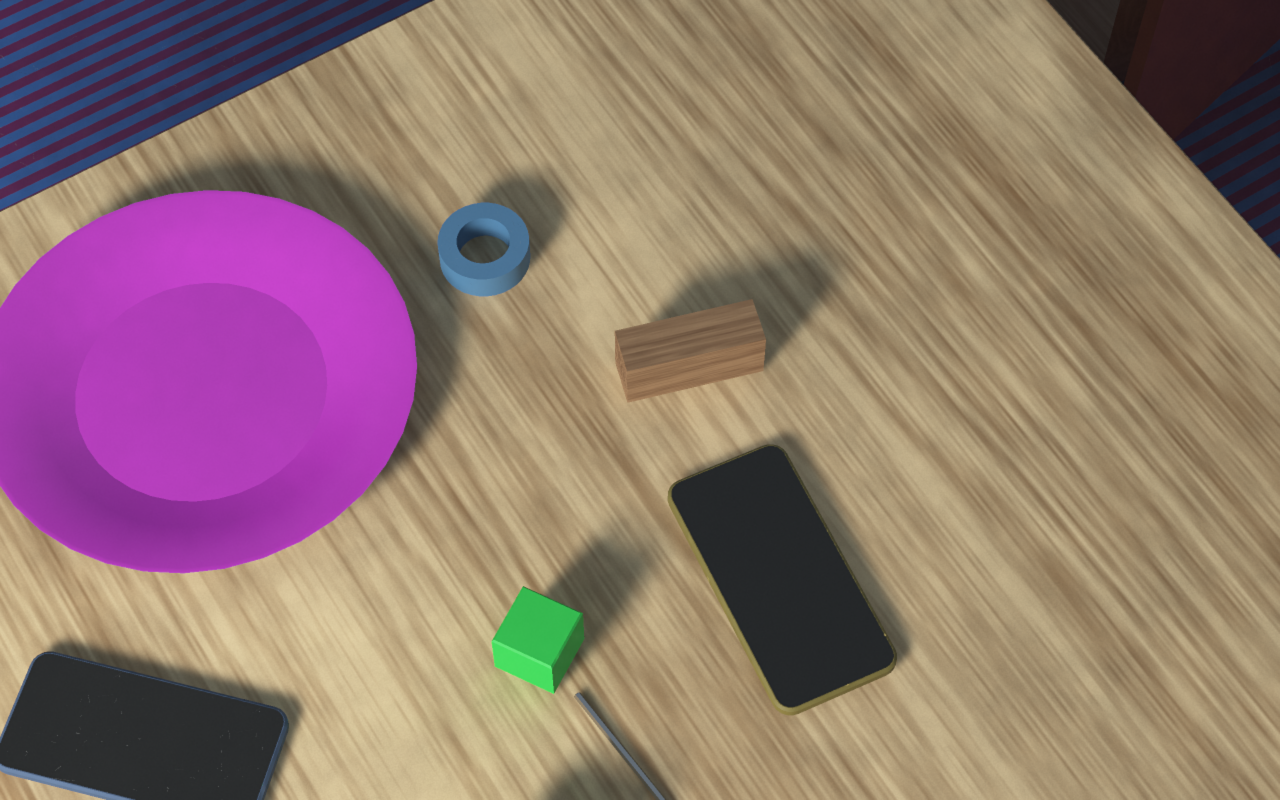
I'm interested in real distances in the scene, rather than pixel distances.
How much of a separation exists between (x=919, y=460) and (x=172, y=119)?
3.668 ft

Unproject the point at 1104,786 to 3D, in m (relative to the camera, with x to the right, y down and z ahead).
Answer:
(0.248, 0.206, 1.294)

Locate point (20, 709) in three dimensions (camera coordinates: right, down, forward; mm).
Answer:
(-334, 167, 1308)

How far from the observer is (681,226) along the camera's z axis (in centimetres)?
146.9

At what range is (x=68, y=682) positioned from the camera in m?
1.316

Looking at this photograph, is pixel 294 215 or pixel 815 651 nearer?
pixel 815 651

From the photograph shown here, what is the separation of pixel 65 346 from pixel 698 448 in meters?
0.375

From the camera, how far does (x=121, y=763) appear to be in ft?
4.242

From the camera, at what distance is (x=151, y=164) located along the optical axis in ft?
4.896

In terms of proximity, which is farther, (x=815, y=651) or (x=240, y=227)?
(x=240, y=227)

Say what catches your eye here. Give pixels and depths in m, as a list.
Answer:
- block (538, 639): 1.297 m

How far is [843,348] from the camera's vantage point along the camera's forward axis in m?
1.427

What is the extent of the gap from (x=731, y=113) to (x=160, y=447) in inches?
16.06

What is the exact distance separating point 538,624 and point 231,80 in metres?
1.142

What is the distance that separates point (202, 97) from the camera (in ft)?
7.538

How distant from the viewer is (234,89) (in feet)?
7.553

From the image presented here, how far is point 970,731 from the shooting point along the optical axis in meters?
1.310

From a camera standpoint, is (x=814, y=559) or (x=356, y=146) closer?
(x=814, y=559)
